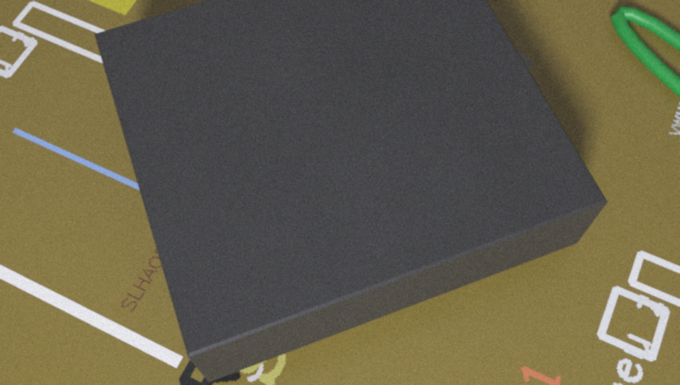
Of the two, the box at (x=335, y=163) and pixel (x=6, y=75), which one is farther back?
Pixel (x=6, y=75)

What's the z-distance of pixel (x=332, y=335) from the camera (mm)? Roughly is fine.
232 millimetres

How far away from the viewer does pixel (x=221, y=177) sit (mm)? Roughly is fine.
220 millimetres

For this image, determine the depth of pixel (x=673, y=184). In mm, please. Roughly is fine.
255 millimetres

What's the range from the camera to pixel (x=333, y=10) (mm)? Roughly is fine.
247 millimetres

